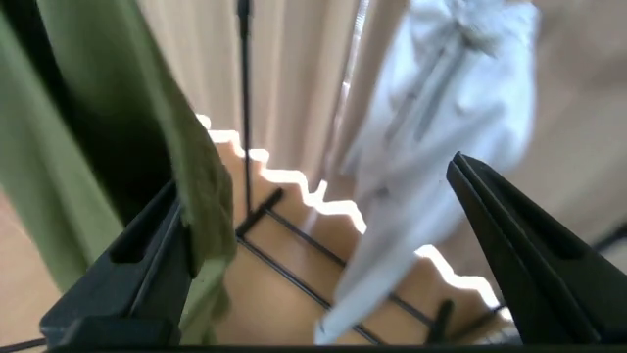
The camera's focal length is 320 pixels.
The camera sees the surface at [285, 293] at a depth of 39.7 inches.
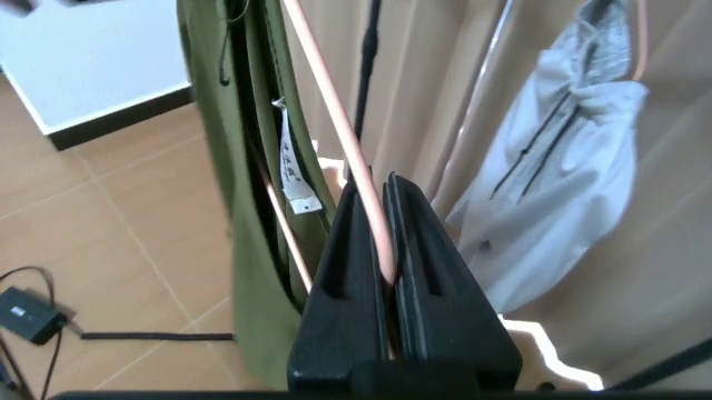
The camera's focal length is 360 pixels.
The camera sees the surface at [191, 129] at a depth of 64.5 inches.
